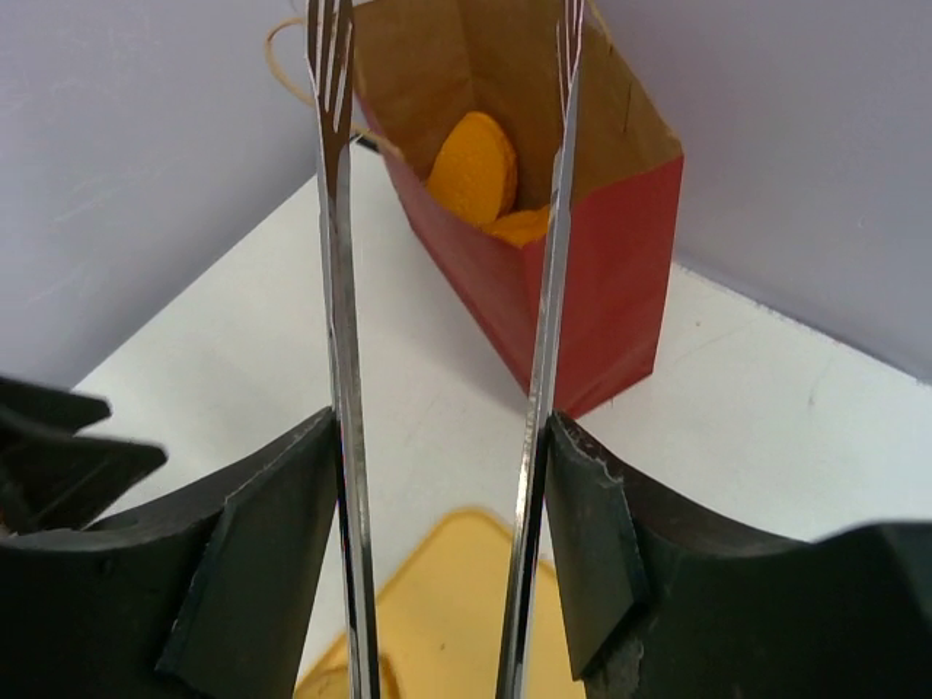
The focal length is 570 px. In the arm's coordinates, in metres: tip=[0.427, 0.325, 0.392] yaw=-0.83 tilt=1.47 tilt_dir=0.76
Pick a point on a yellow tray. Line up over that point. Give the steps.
Yellow tray: pixel (441, 605)
Spot straight below the gripper: (537, 627)
Gap right in the picture ≈ -0.079 m
Gap up in the picture ≈ 0.019 m
Picture right, in the arm's axes = (cos(yaw), sin(yaw)) = (cos(-0.83), sin(-0.83)) = (0.675, -0.738)
Picture up, in the arm's axes = (-sin(yaw), cos(yaw)) = (0.738, 0.675)
Move = gap right * picture right + gap up * picture up = -0.079 * (0.675, -0.738) + 0.019 * (0.738, 0.675) = (-0.039, 0.071) m
New position = tip + move = (0.427, 0.325) + (-0.039, 0.071) = (0.388, 0.396) m
Length of the move = sqrt((-0.039)^2 + 0.071^2) = 0.081 m
Lined up before moving (within 0.02 m)? 0.081 >= 0.02, so no
